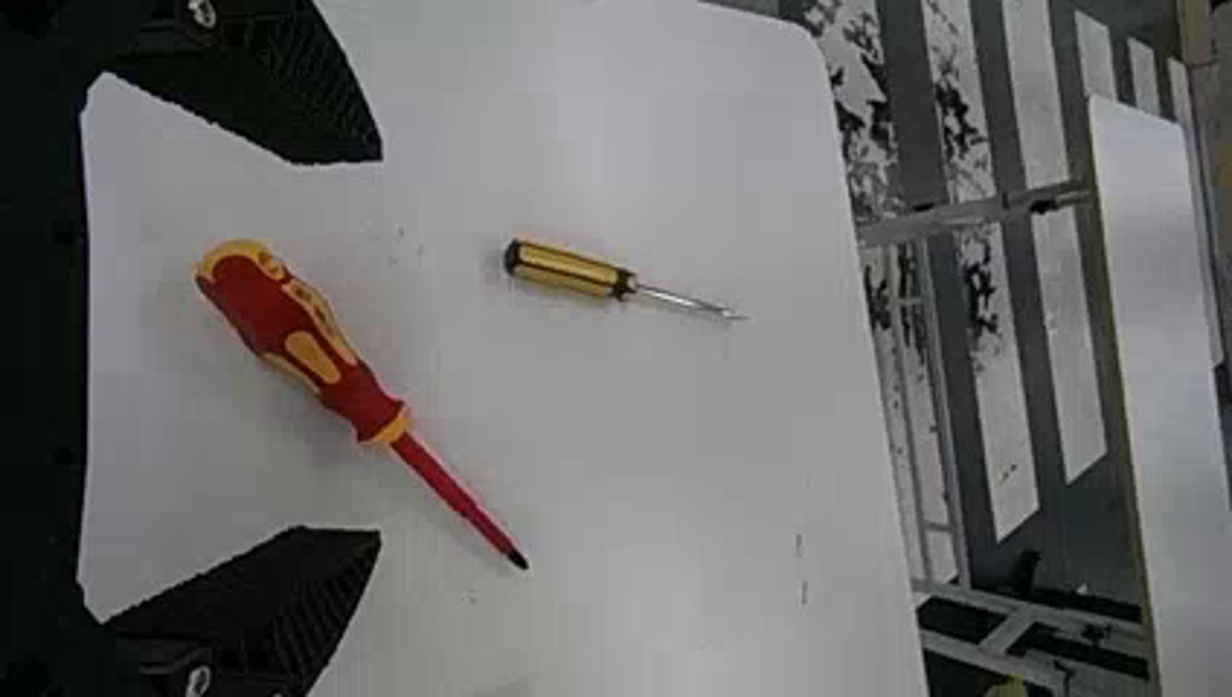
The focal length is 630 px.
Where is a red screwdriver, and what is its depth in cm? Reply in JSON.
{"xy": [326, 358], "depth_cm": 24.9}
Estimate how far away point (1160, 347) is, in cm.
107.5
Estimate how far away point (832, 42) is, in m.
1.831
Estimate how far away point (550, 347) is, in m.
0.344
